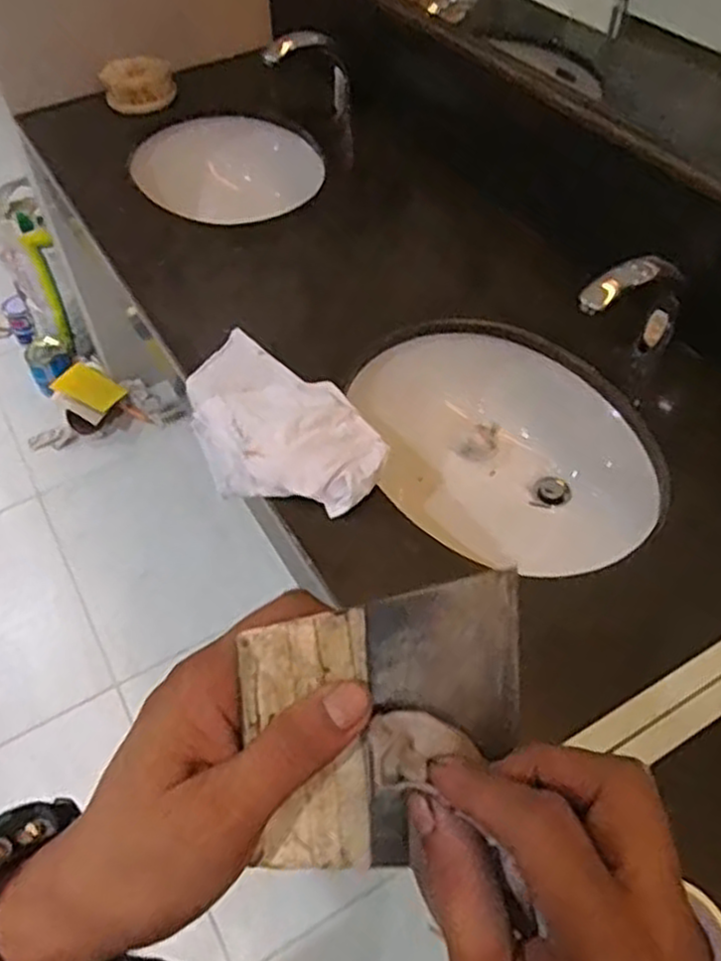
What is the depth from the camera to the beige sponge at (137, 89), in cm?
159.4
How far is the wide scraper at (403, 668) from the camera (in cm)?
26.7
